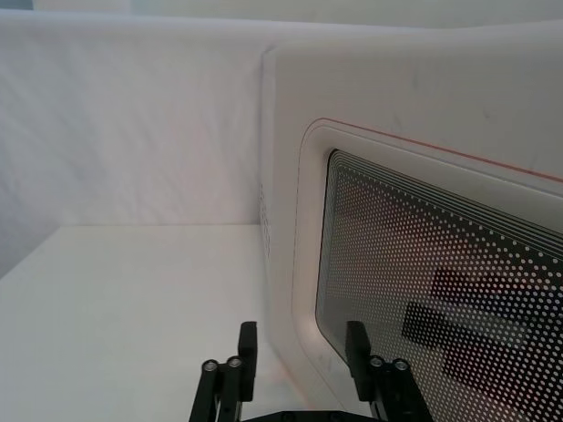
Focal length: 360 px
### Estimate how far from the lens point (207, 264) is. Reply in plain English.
Estimated at 0.467 m.

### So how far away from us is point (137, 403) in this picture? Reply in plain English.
Somewhere near 0.272 m.

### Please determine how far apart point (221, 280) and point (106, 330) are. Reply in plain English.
That's roughly 0.136 m.

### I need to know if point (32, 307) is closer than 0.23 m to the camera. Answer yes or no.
no

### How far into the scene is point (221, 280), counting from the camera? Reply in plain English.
The depth is 0.435 m.

